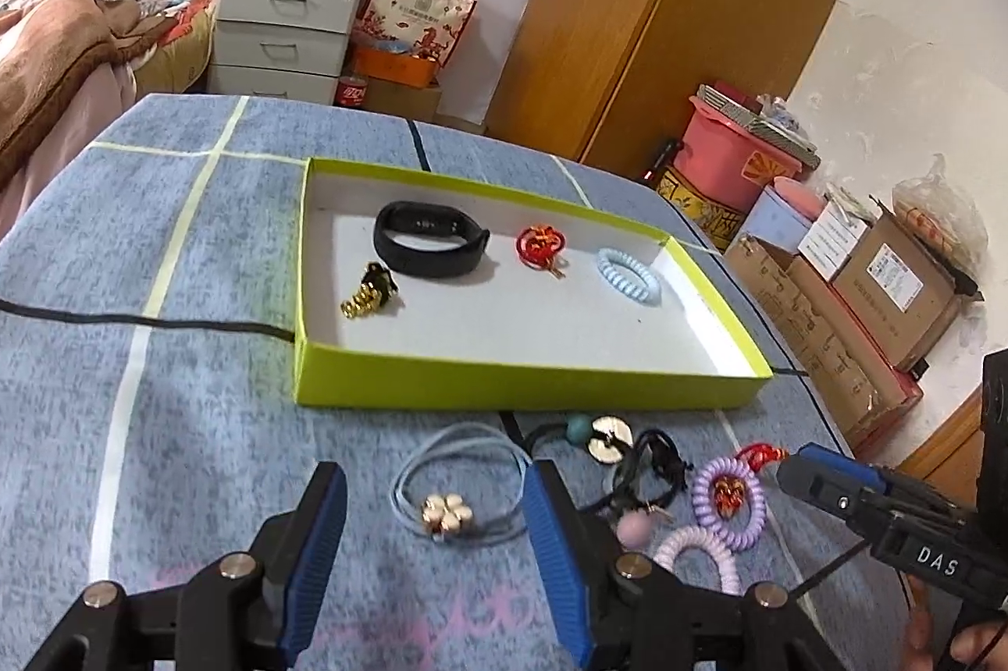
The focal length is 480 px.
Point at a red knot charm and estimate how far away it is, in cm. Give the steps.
Position in the image: (542, 246)
Opposite edges: (515, 242), (562, 251)
Span in the image = √((562 − 515)² + (251 − 242)²) = 48 px
Physical span ≈ 3.1 cm
Depth = focal length × physical span ÷ span in the image = 480 × 3.1 ÷ 48 = 31.0 cm
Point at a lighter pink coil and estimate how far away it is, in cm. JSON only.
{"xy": [702, 555], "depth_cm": 18.1}
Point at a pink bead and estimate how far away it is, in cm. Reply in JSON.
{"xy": [633, 527], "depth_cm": 17.3}
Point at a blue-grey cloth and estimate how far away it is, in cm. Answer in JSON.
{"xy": [50, 406], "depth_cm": 13.4}
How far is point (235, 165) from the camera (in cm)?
28.2
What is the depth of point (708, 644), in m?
0.060
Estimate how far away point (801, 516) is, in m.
0.216
